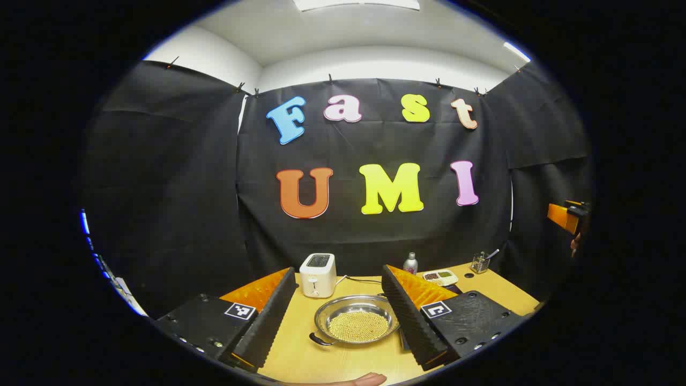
Is the distance from the camera to pixel (x=421, y=229) greater than the distance to the white two-slot toaster at (x=318, y=275)? Answer yes or no. Answer: yes
Compute the norm of the vector from pixel (x=313, y=75) to the white two-slot toaster at (x=318, y=275). Use inches. Answer: 61.2
Give me the depth of pixel (x=296, y=175). Use inches. Answer: 37.8
What distance separates pixel (x=282, y=240) from the camera (inches)? Answer: 36.3
For this image, is the camera closer to pixel (x=361, y=87) or not, when compared with pixel (x=468, y=213)? Answer yes or no. Answer: no
Say the depth of pixel (x=307, y=187). Use inches. Answer: 37.6
How much distance lies between pixel (x=296, y=175) and pixel (x=468, y=213), point to point (inches)? Answer: 43.1
